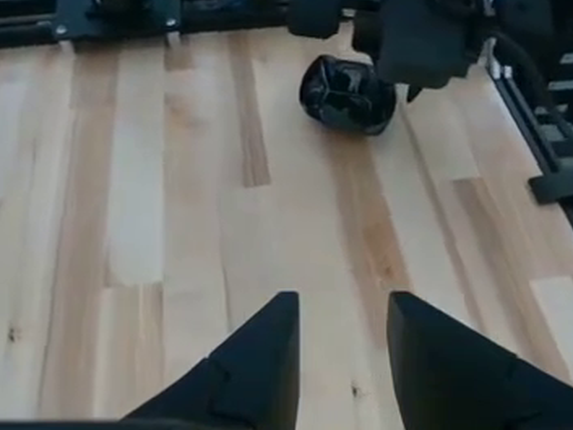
> Relative to the camera, is the plate at pixel <344, 93> nearer than the spot at <520, 348>? (yes/no)
No
> Relative to the camera, is the spot at <404, 362> nearer than the spot at <81, 408>? (yes/no)
Yes
> Relative to the camera, is the spot at <25, 215> nearer than the spot at <231, 377>? (yes/no)
No
> Guess how far the spot at <60, 141> is from the lens. Tell me briefly.
Roughly 46.9 centimetres.
> Please estimate how far the plate at pixel <344, 93> lies from the spot at <17, 167>. Tell me briefly.
About 28.5 centimetres apart.
